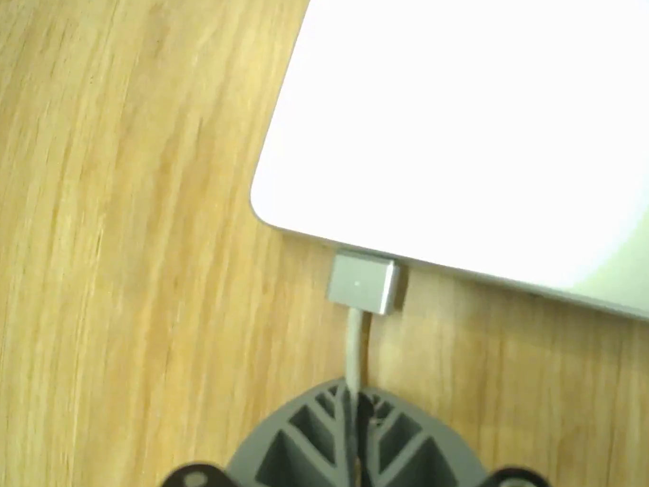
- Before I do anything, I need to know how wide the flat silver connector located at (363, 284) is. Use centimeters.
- Close to 1.7 cm.
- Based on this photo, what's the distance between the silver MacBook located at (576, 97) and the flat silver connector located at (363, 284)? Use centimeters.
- roughly 6.7 cm
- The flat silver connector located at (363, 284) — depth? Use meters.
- Roughly 0.113 m.
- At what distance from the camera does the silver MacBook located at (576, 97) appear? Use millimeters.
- Looks like 104 mm.
